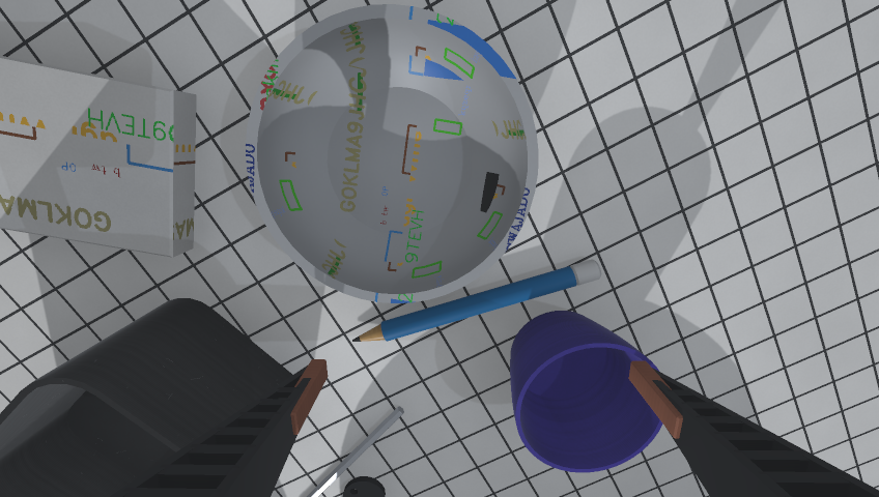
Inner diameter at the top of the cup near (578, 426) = 0.053 m
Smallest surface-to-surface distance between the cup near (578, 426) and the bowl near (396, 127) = 0.037 m
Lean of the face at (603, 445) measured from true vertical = 6 deg
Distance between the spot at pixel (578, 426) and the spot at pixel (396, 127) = 0.147 m
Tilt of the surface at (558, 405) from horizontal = 79 deg
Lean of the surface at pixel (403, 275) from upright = 24 deg
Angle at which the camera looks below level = 74 deg
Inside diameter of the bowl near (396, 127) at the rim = 0.088 m
